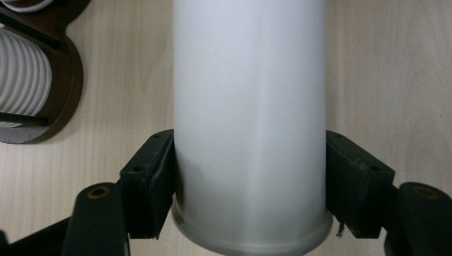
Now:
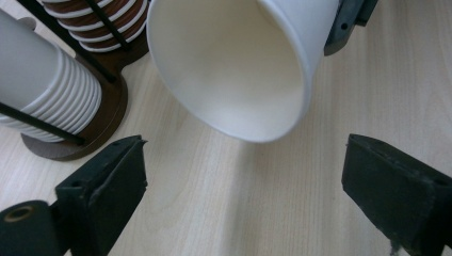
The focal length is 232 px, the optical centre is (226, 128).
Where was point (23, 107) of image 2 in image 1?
out of view
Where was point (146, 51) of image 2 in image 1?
[87, 0]
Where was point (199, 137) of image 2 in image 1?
[168, 95]
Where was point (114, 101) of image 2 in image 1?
[67, 71]
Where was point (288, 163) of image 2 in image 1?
hidden
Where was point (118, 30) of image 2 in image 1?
out of view
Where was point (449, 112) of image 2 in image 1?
[433, 26]
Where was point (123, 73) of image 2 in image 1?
[67, 33]
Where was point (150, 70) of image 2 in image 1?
[98, 26]
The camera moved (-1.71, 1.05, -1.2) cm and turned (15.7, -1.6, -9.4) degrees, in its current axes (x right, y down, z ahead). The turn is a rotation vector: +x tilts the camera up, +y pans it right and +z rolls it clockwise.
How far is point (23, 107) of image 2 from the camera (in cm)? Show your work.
Match in image 1: out of view, so can't triangulate
Depth: about 15.8 cm
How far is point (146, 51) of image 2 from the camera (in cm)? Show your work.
Match in image 1: (87, 0)
Lens distortion: small
Corrected for the turn = (87, 0) rotated by (-15.7, 1.6, 9.4) degrees = (125, 57)
Shift in x = 125 - 146 = -21 px
Pixels from centre = 125 - 226 = -101 px
Depth = (focal length * move right - pixels from centre * move ahead) / shift = (232 * (-1.71) - (-101) * (-1.2)) / (-21) = (-396.72 - 121.2) / (-21) = -517.92 / (-21) = 24.7 cm
